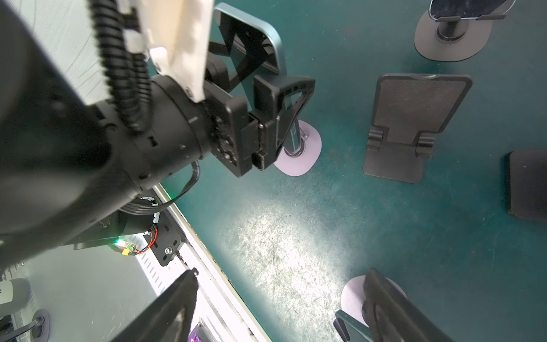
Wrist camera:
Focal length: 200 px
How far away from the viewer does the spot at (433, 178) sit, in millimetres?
About 246mm from the camera.
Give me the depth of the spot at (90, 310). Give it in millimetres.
It's about 461mm away.
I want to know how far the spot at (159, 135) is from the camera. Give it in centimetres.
Somewhere near 11.9cm.
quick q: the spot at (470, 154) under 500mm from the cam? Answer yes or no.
yes
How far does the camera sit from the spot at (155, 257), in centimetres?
The depth is 40.9cm.
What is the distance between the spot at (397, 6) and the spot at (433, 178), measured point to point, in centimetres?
Around 24.4cm.
